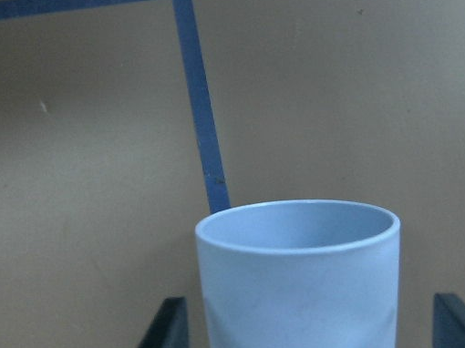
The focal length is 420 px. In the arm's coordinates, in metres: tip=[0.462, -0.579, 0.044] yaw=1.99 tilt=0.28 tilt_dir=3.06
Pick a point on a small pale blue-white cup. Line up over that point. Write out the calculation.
Small pale blue-white cup: at (299, 274)
Spot straight below the gripper: (307, 307)
Gap right in the picture ≈ -0.007 m
Gap up in the picture ≈ 0.015 m
Picture right, in the arm's axes = (cos(yaw), sin(yaw)) = (cos(1.99), sin(1.99)) = (-0.407, 0.913)
Picture up, in the arm's axes = (-sin(yaw), cos(yaw)) = (-0.913, -0.407)
Move = gap right · picture right + gap up · picture up = -0.007 · (-0.407, 0.913) + 0.015 · (-0.913, -0.407) = (-0.011, -0.012) m
Target = tip + move = (0.462, -0.579) + (-0.011, -0.012) = (0.451, -0.591) m
Distance to move = √((-0.011)² + (-0.012)²) = 0.016 m
Lined up before moving (within 0.02 m)? 0.016 < 0.02, so yes
